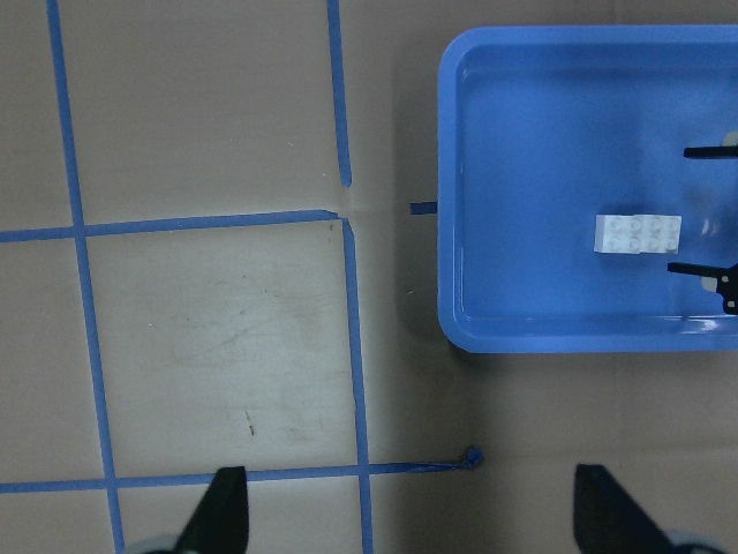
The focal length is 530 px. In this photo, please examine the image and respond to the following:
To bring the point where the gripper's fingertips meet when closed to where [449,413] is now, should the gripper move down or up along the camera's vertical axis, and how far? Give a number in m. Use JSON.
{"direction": "down", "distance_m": 0.067}

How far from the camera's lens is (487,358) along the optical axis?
488mm

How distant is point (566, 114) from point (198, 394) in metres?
0.412

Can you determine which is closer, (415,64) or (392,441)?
(415,64)

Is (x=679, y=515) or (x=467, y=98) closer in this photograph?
(x=467, y=98)

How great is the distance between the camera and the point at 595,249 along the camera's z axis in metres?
0.467

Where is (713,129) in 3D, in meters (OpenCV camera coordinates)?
(0.294, -0.129, 0.460)

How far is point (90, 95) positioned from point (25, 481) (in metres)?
0.365

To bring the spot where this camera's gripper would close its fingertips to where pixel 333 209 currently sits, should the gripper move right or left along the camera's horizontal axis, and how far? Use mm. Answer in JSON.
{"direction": "left", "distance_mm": 46}

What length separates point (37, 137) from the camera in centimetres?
46.8

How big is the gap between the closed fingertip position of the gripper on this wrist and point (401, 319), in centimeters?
32.5

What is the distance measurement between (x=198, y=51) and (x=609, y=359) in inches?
17.85

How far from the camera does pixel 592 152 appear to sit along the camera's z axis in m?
0.463

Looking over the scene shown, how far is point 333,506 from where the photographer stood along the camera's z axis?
1.662 feet

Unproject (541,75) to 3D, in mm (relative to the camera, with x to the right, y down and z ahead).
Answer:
(144, -173, 455)

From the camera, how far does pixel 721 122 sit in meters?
0.459

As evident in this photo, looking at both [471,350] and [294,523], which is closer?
[471,350]

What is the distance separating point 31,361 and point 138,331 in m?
0.105

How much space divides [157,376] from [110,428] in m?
0.069

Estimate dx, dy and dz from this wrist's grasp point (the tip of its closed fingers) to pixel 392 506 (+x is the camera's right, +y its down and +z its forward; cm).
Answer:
(0.7, 15.7, 34.6)

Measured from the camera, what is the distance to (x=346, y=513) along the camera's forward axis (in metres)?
0.507

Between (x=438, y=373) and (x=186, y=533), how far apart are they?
1.287 feet

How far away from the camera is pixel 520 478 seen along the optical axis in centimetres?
50.1

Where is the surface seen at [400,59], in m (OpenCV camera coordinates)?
(0.025, -0.188, 0.457)

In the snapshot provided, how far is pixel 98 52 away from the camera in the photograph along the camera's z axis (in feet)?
1.505
